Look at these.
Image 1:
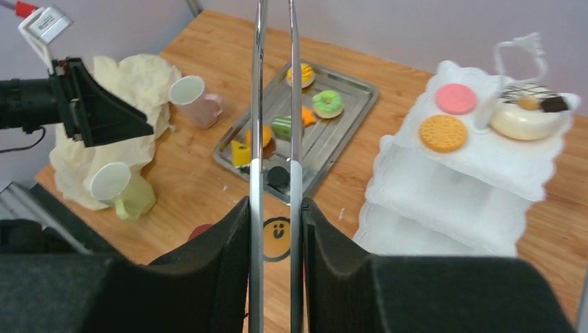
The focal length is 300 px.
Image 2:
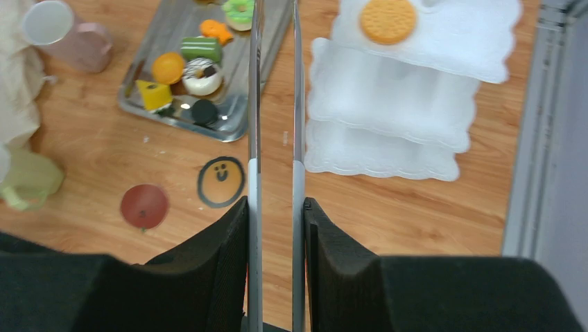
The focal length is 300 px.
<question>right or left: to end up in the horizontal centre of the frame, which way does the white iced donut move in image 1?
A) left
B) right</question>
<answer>A) left</answer>
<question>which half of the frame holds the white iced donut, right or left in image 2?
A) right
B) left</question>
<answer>B) left</answer>
